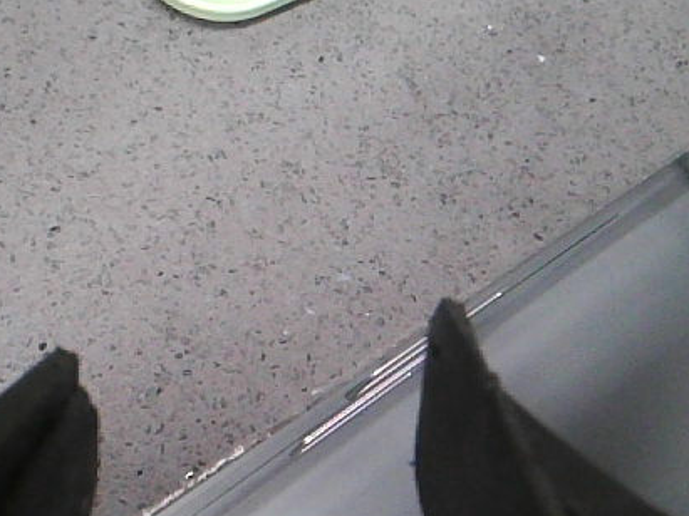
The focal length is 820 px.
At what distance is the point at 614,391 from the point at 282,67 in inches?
34.51

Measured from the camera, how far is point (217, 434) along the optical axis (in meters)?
0.26

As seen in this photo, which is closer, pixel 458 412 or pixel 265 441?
pixel 458 412

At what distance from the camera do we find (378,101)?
1.080 ft

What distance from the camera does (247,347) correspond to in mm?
276

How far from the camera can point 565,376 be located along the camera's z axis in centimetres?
107.9

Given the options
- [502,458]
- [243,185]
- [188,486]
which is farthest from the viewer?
[243,185]

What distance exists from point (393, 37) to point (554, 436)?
0.27 meters

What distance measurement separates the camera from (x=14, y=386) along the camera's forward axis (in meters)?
0.10

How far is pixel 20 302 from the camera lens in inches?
10.42

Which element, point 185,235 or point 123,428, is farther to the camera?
point 185,235

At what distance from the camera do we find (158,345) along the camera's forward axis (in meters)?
0.27

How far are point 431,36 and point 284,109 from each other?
0.08m

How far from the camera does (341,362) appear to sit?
28.2 centimetres

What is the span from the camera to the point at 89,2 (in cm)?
31.7

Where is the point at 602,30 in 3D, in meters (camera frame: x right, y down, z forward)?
(0.113, -0.100, 0.370)

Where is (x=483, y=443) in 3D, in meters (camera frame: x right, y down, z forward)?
(0.017, 0.022, 0.102)

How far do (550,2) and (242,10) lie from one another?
0.14 meters

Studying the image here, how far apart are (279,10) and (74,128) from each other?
0.10 m

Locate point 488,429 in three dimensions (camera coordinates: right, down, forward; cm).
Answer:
(1.7, 2.0, 10.1)

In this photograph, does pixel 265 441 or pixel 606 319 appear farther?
pixel 606 319

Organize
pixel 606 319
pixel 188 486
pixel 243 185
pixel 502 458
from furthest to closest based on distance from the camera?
pixel 606 319, pixel 243 185, pixel 188 486, pixel 502 458

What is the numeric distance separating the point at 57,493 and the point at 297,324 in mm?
184
